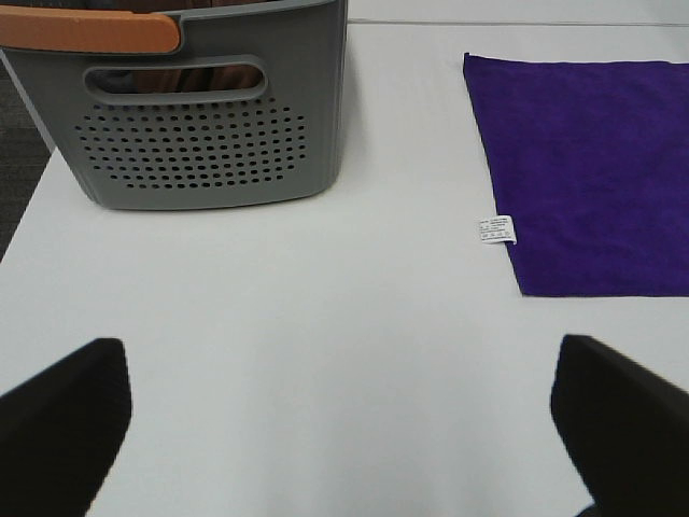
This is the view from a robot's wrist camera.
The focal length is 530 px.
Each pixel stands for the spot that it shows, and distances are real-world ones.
Prompt: How far do you reckon point (x=548, y=307) is from point (x=488, y=260)? No need to be exact.
Response: 6 centimeters or so.

Prompt: What's the camera depth reading for point (x=488, y=260)? No need to be exact.
Response: Approximately 45 centimeters.

Prompt: Does point (x=283, y=97) or point (x=253, y=246) sit farther from the camera?
Response: The farther one is point (x=253, y=246).

Prompt: Has point (x=242, y=178) got more than 81 centimeters of space between it and the camera? Answer yes or no.
Response: No

Prompt: What's the z-distance of point (x=460, y=367) from the camera? No need to be exact.
Response: Roughly 38 centimeters.

Prompt: From the camera, how far is point (x=435, y=232)? No need to be exact.
Response: Roughly 46 centimeters.

Prompt: I want to know how far point (x=548, y=307) is from the camera. No need to be exact.
Response: Roughly 42 centimeters.

Prompt: Give me the direct distance from point (x=435, y=232) to point (x=253, y=246). No need to be exact.
Response: Around 16 centimeters.

